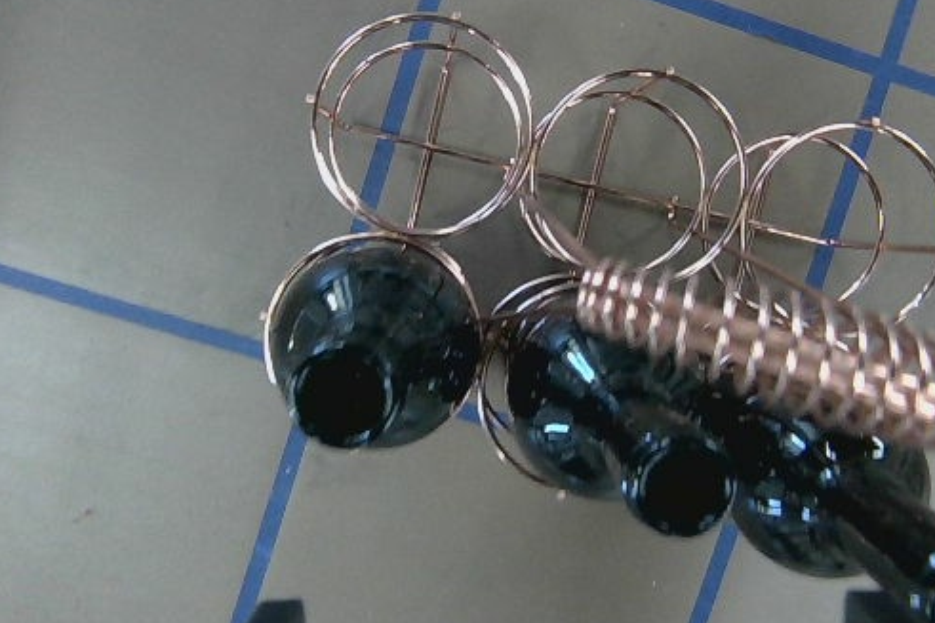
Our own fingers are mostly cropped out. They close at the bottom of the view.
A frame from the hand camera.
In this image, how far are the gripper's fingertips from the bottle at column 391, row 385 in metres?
0.081 meters.
